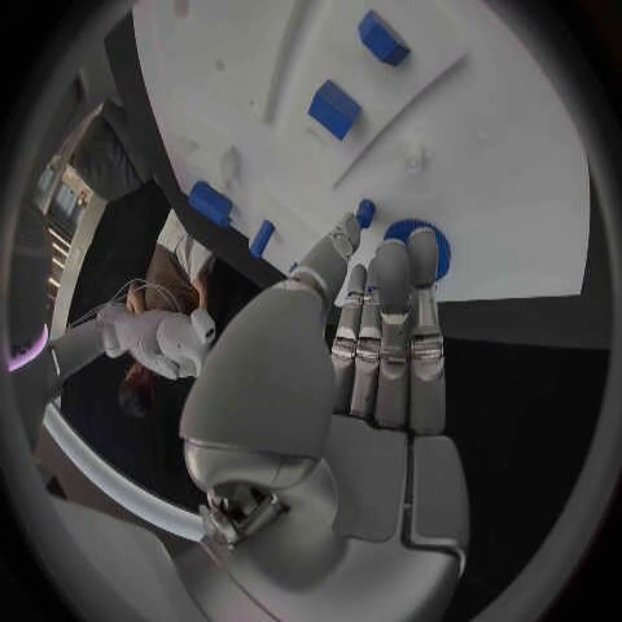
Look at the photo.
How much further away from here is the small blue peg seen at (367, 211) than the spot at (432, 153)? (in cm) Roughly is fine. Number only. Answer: 5
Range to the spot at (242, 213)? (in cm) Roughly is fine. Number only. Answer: 24
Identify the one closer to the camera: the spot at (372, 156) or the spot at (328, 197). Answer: spot at (372, 156)
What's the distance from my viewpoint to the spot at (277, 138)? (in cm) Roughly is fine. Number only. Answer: 11
